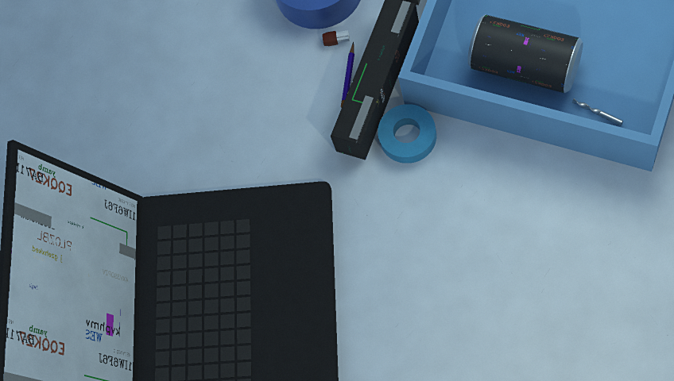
[request] Depth estimate for the plug located at (335, 37), please. Answer in meters.
[reply] 1.53
[request] Measure the straight-line distance from the spot at (544, 239) to the can located at (524, 53). Answer in meters.
[reply] 0.21
[request] What's the straight distance from the pencil located at (348, 74) over to the spot at (555, 55)? Answer in meters.
[reply] 0.25
